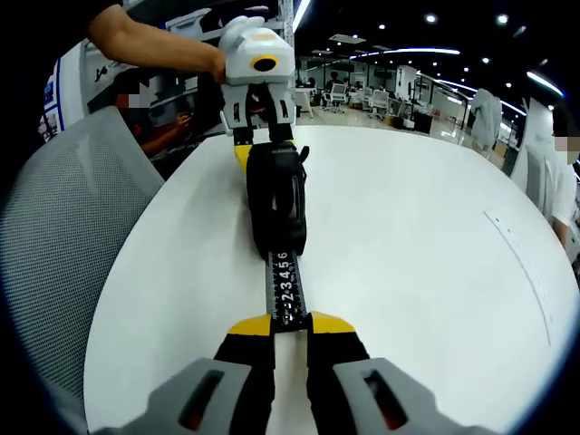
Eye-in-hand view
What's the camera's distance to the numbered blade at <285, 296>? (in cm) 12.7
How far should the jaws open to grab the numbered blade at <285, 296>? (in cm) 2.6
